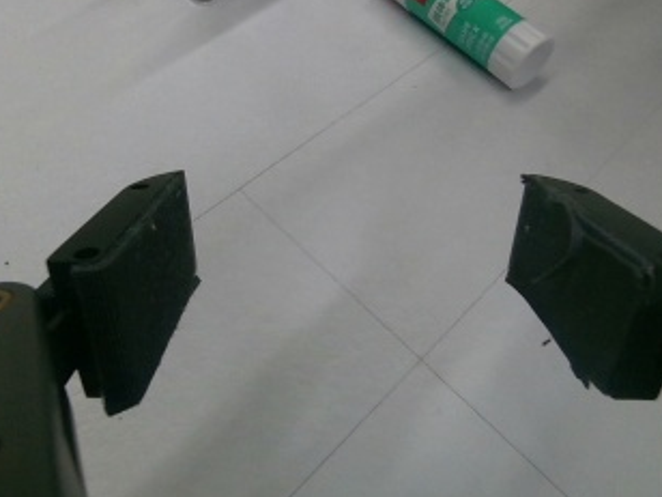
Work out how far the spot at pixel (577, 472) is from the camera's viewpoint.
0.134 m

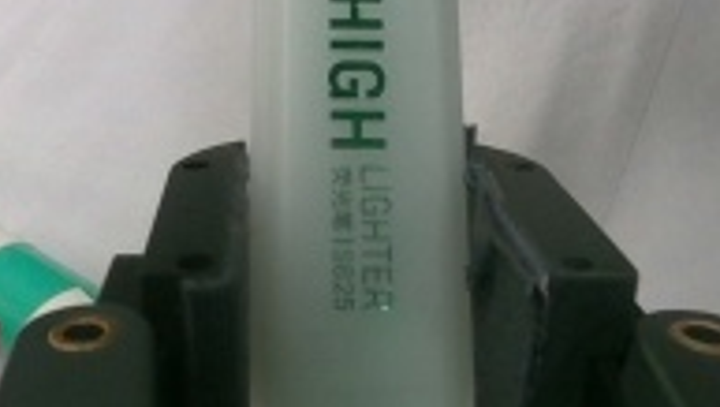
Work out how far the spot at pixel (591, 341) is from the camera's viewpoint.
0.082 m

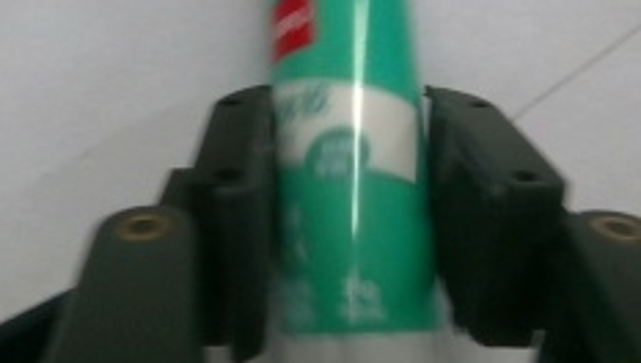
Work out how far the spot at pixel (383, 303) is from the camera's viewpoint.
0.083 m

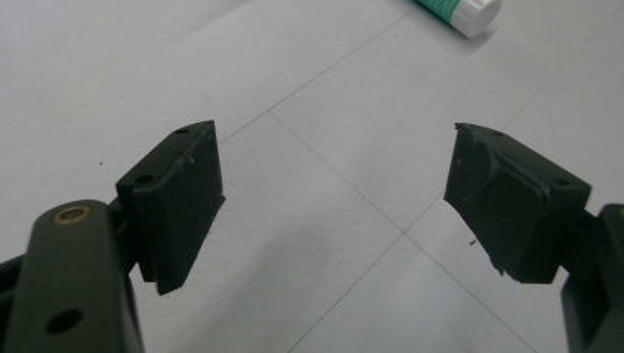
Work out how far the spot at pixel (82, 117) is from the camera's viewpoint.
0.176 m

